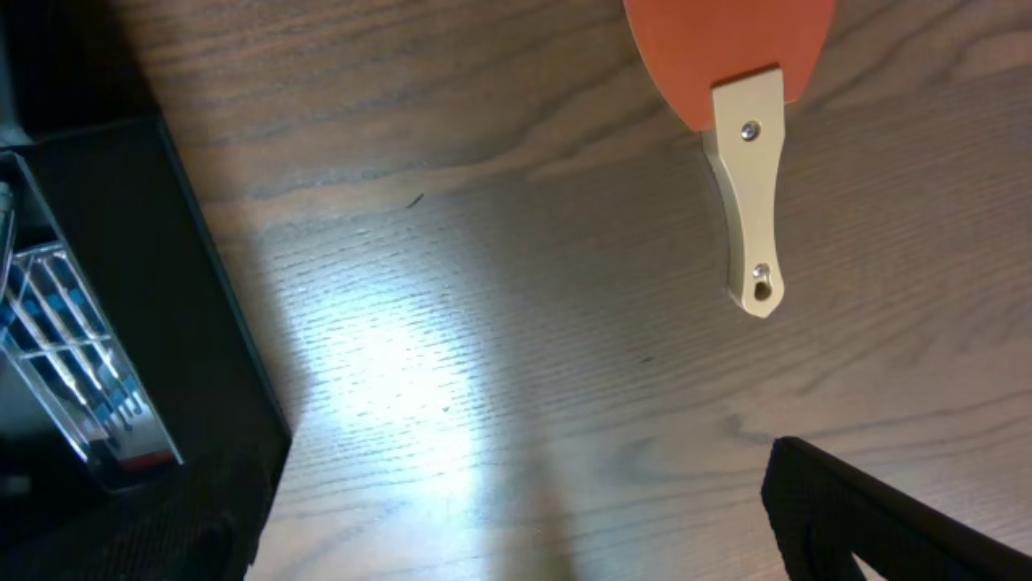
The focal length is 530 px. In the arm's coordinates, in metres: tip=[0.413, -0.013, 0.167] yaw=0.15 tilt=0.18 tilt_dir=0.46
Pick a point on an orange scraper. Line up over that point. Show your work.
Orange scraper: pixel (729, 50)
Where the gripper would land: (452, 227)
Gap right in the picture ≈ 0.124 m
Gap up in the picture ≈ 0.081 m
Picture right, in the arm's axes = (cos(yaw), sin(yaw)) = (cos(0.15), sin(0.15)) = (0.989, 0.149)
Picture up, in the arm's axes = (-sin(yaw), cos(yaw)) = (-0.149, 0.989)
Move = gap right · picture right + gap up · picture up = 0.124 · (0.989, 0.149) + 0.081 · (-0.149, 0.989) = (0.111, 0.099) m
Target = tip + move = (0.413, -0.013) + (0.111, 0.099) = (0.524, 0.086) m
Distance to move = √(0.111² + 0.099²) = 0.149 m
Lined up before the move (within 0.02 m)? 0.149 ≥ 0.02, so no
